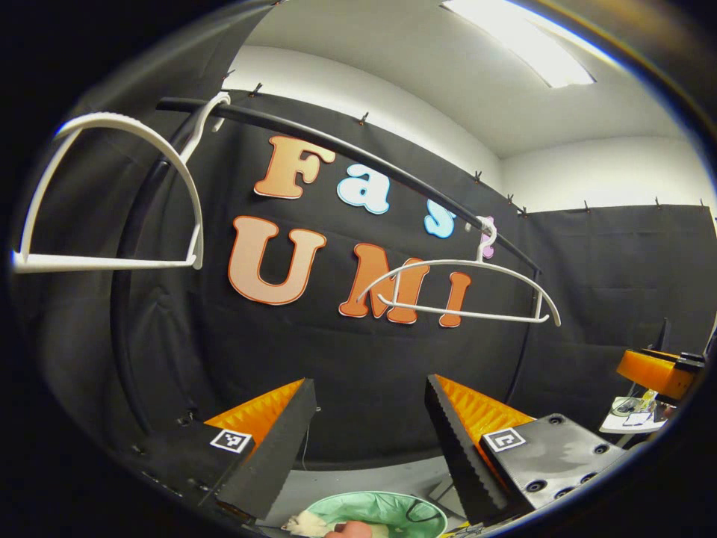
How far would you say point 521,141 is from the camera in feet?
7.380

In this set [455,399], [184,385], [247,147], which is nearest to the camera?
[455,399]

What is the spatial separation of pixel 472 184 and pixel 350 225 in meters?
0.978

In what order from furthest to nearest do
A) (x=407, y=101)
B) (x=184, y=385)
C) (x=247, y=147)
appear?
(x=407, y=101) > (x=247, y=147) > (x=184, y=385)

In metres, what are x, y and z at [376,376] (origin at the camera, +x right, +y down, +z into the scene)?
(0.068, 0.485, 0.855)

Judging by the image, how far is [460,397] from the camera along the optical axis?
0.344 feet

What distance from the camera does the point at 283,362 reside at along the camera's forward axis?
0.758 m

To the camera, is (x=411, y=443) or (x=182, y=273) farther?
(x=411, y=443)

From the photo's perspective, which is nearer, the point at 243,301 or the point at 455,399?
the point at 455,399

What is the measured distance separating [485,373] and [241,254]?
52.61 inches

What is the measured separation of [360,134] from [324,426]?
59.69 inches

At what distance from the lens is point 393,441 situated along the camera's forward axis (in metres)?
0.841

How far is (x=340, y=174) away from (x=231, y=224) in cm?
50.6

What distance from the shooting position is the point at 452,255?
1.147 metres

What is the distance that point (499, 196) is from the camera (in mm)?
1478

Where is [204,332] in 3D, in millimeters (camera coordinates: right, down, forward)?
(-557, 253, 702)

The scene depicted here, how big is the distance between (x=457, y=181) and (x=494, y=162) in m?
2.215

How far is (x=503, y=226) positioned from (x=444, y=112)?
2.172 meters

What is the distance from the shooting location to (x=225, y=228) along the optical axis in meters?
0.751

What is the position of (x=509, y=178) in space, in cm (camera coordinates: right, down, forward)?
(210.3, -146.4, 263.8)

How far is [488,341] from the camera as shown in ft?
3.578

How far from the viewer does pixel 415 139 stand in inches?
79.26

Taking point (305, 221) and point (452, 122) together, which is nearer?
point (305, 221)
